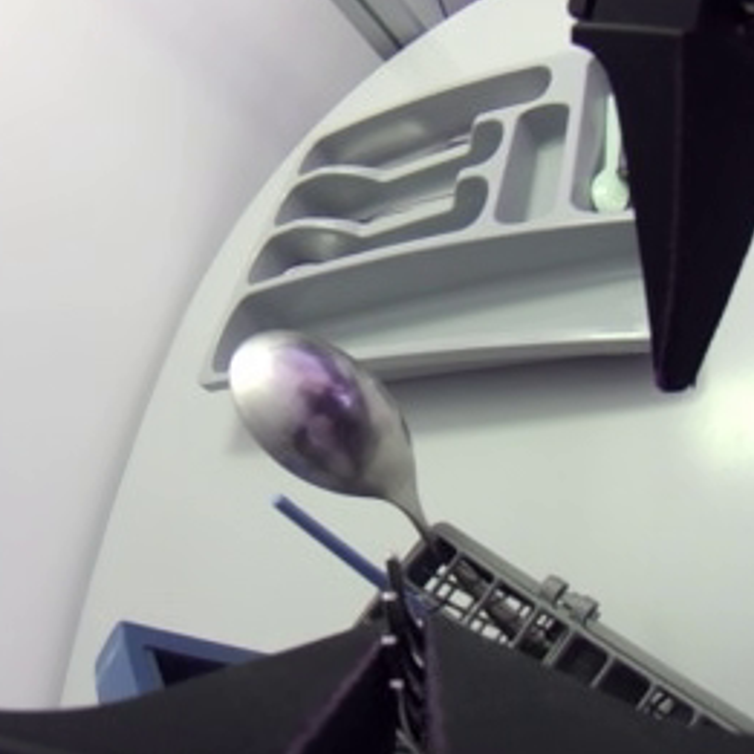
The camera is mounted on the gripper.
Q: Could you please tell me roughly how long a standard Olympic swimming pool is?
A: A standard Olympic swimming pool is 50 metres long.
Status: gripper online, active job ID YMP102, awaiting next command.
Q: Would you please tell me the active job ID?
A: The job ID is YMP102.
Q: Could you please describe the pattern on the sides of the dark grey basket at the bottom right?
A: It has an open grid pattern of roughly rectangular holes.
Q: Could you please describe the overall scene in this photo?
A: A robot's or hand-held gripper's dark fingers are seen over a white, curved-edge table, with a shiny item of cutlery sticking up from a grey slotted basket. Behind it is a pale grey organiser tray with several compartments, some of them holding utensils. Part of a blue object is visible at the lower left.
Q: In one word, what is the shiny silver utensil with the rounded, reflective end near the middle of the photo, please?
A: Spoon
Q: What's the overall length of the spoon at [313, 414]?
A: about 6.9 centimetres
